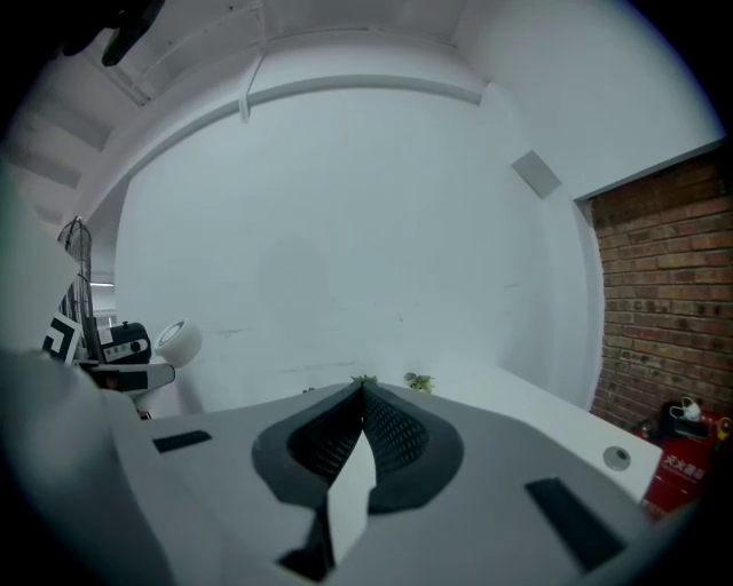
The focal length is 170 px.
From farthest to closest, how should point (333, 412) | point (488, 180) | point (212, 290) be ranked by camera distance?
1. point (488, 180)
2. point (212, 290)
3. point (333, 412)

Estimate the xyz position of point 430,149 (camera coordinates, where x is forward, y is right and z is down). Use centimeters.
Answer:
(52.9, 23.9, -56.8)

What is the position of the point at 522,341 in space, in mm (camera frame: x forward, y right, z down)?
(552, 626, 183)

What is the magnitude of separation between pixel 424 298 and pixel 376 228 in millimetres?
261

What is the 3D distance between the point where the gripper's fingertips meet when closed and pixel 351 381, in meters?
0.45

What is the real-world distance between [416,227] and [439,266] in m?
0.14

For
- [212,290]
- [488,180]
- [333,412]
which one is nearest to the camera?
[333,412]

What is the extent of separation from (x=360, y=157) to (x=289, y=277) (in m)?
0.48

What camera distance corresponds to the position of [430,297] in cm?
52.2

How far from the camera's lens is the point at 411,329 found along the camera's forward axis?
1.695ft

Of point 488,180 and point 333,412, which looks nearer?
point 333,412

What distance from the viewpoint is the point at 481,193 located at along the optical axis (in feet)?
1.78

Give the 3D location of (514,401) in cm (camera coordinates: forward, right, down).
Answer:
(35.1, 40.8, 29.2)

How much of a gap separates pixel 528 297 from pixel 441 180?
572 mm

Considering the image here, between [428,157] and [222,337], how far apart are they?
0.97 meters

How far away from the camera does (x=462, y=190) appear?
53.5 cm

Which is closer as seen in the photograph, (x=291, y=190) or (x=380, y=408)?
(x=380, y=408)

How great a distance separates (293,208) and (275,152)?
27.5 centimetres

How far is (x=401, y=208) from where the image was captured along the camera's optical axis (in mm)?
517

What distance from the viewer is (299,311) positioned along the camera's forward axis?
49.3 centimetres

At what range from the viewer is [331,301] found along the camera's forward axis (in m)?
0.50

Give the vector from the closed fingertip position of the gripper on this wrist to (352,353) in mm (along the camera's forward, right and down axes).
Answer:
(396, -40, 117)

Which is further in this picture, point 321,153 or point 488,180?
point 488,180

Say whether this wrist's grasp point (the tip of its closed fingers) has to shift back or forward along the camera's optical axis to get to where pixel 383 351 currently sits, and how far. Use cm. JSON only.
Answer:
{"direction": "forward", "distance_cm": 40.3}

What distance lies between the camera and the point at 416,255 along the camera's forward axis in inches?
20.42

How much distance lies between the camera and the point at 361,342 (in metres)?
0.51

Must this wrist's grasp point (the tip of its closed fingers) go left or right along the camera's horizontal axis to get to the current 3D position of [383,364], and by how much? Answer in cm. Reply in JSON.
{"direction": "right", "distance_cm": 5.3}
